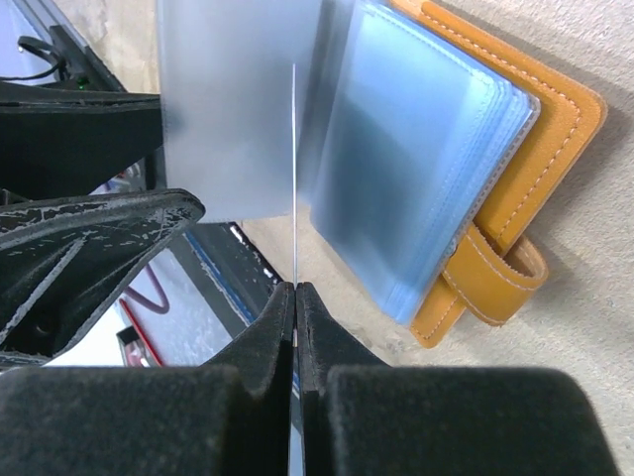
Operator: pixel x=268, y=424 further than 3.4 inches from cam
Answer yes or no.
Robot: No.
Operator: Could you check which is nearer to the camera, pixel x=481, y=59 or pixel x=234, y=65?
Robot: Pixel x=481, y=59.
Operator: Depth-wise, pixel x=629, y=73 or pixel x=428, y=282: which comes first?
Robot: Pixel x=629, y=73.
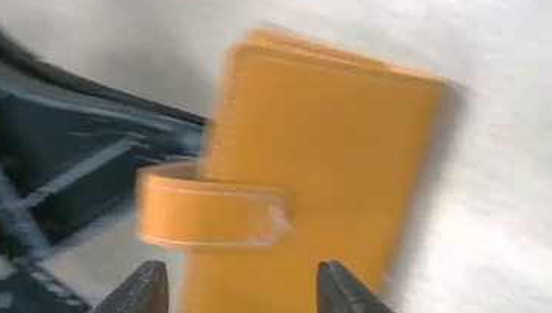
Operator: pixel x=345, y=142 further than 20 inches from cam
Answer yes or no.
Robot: No.
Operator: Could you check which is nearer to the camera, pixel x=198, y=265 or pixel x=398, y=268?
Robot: Pixel x=198, y=265.
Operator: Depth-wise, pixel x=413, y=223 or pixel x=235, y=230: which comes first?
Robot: Pixel x=235, y=230.
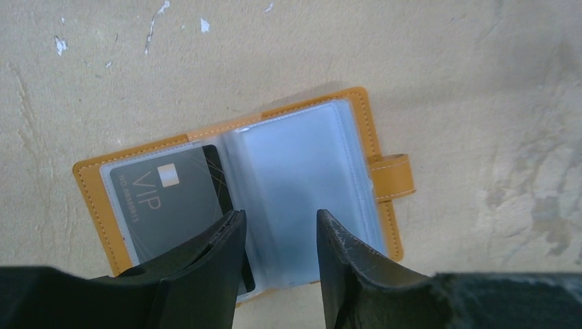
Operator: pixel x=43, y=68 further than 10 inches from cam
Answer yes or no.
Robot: No.
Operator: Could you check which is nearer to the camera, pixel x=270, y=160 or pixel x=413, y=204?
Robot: Pixel x=270, y=160.
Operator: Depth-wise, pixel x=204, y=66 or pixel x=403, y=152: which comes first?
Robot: Pixel x=204, y=66.
